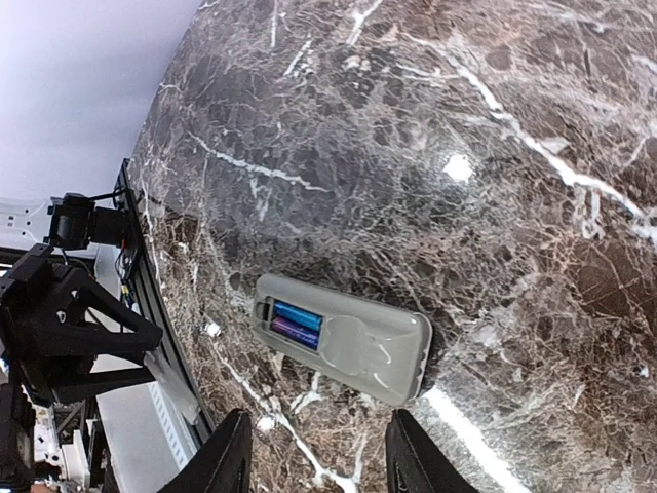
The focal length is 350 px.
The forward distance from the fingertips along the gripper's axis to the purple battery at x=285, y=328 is 11.1cm.
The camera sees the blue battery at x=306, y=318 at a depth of 20.4cm.
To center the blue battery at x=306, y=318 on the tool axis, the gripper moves 0.8cm left and 3.9cm down.
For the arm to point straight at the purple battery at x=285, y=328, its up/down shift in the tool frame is 5.1cm down.
